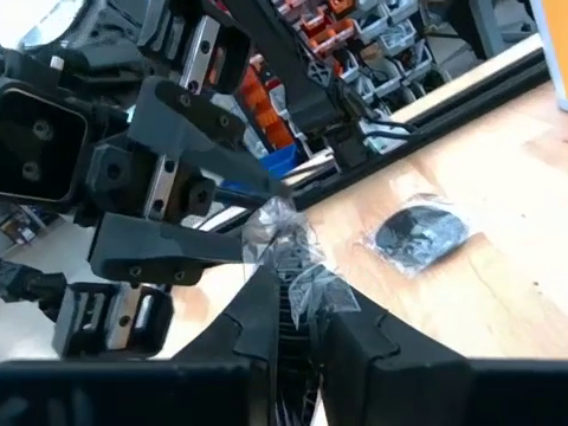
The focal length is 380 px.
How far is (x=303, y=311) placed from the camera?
91 mm

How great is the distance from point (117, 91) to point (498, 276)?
0.32 metres

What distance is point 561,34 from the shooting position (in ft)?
1.32

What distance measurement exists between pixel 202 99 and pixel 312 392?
0.430 ft

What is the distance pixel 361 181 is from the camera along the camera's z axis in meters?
0.58

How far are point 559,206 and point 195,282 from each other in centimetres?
32.9

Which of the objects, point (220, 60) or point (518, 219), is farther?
point (518, 219)

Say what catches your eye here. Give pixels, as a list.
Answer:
- dark toiletry packet [284, 241]

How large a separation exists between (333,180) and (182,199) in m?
0.42

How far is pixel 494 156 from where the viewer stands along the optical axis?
0.46m

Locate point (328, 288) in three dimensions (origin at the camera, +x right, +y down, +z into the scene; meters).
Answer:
(0.010, 0.017, 0.088)

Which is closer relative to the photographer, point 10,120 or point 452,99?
point 10,120

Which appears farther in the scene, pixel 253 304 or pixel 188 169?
pixel 188 169

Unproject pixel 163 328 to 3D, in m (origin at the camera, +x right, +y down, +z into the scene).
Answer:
(-0.067, 0.064, 0.207)

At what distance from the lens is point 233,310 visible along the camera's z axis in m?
0.07

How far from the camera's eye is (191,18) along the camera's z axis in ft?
0.59

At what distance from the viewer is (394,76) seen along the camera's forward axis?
208.3cm

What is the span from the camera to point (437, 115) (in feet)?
1.95
